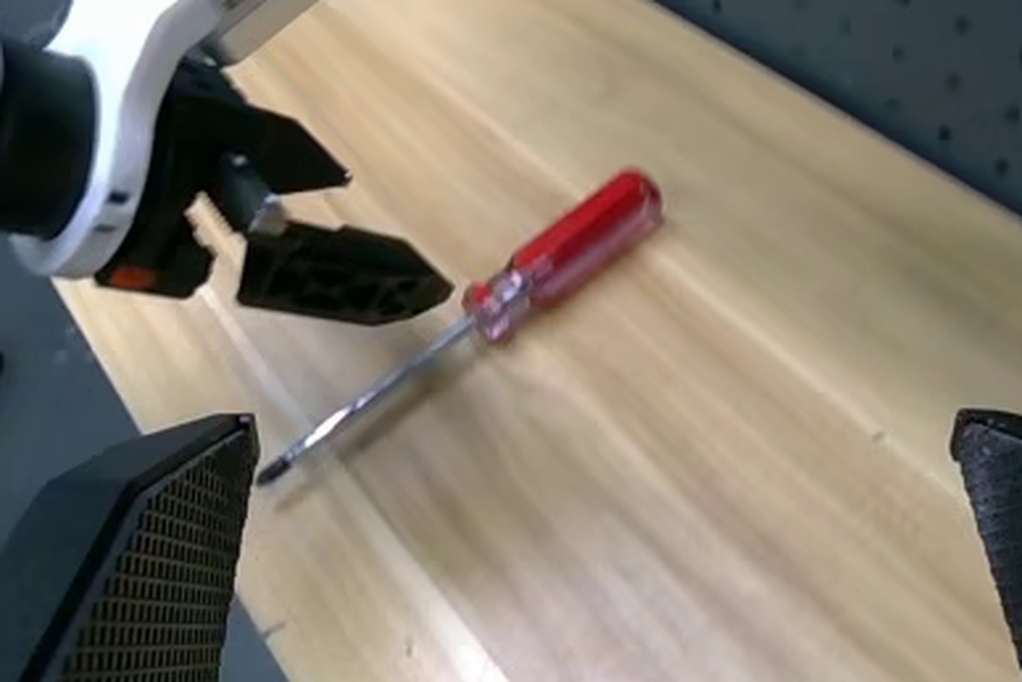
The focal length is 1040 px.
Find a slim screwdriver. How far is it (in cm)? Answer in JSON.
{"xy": [622, 211], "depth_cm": 38.7}
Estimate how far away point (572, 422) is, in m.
0.359
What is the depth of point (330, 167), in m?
0.355
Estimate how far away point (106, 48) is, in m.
0.258
